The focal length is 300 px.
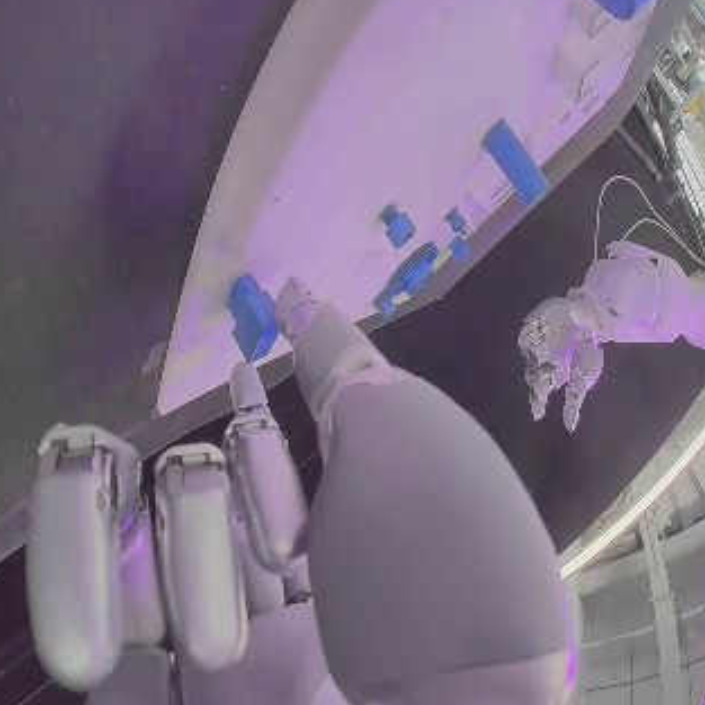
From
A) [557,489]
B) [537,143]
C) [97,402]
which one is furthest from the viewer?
[557,489]

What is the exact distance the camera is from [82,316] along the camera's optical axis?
0.08 m

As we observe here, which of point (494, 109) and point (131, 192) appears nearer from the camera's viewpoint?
point (131, 192)

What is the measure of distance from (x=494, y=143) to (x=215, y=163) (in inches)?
5.20

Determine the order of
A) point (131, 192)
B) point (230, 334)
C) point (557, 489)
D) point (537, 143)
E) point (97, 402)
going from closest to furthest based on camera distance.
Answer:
point (131, 192) < point (97, 402) < point (230, 334) < point (537, 143) < point (557, 489)

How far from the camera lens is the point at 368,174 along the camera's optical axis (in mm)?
108

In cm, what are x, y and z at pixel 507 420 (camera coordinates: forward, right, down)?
(100.8, 56.4, 17.8)

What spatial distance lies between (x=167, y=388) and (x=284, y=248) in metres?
0.10

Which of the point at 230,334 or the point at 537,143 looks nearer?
the point at 230,334

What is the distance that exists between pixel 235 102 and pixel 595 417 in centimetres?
133.9

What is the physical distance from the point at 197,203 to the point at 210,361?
0.313 feet

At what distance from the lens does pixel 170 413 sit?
184mm

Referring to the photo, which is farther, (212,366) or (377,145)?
(212,366)

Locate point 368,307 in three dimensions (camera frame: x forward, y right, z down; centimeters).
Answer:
(33.0, 1.7, -3.9)

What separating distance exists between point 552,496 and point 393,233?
126.7 cm

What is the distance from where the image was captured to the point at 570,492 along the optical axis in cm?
99.2

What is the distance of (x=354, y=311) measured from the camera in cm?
30.8

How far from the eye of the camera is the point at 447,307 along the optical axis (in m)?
0.98

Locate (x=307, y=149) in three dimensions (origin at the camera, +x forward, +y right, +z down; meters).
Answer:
(0.079, -0.012, -0.046)

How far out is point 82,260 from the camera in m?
0.07

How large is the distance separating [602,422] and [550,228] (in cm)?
65.1

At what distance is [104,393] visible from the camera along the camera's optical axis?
114 mm

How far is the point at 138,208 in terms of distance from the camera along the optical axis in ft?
0.23
